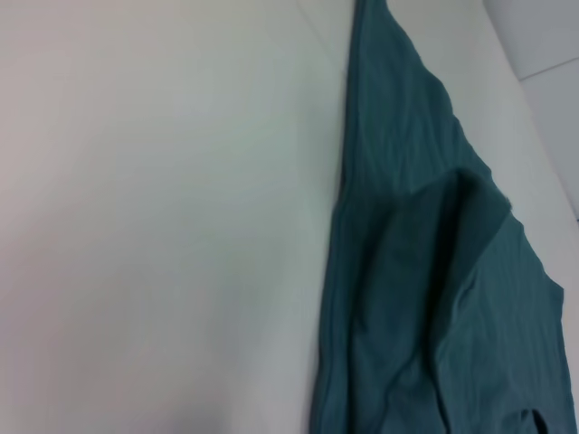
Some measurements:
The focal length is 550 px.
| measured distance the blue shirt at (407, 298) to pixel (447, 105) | 29.0 cm. |
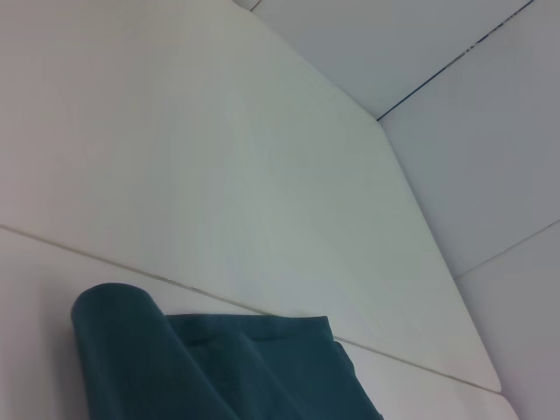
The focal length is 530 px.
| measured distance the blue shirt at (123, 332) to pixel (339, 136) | 62.9 cm. |
